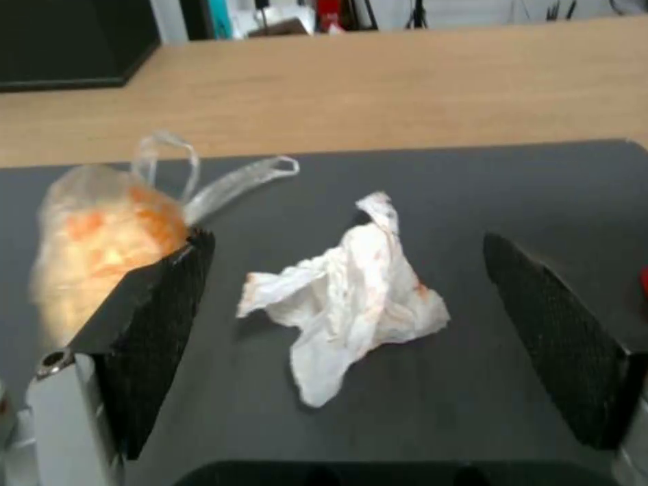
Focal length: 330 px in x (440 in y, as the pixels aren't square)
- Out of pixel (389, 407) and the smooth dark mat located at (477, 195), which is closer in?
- Pixel (389, 407)
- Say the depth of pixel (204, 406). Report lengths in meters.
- About 0.174 m
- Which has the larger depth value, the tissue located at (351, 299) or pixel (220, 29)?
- Pixel (220, 29)
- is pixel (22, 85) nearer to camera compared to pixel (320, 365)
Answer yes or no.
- No
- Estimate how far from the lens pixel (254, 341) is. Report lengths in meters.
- About 0.195 m
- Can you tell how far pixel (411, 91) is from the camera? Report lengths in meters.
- About 0.375 m
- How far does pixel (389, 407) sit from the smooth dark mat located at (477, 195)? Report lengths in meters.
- About 0.153 m
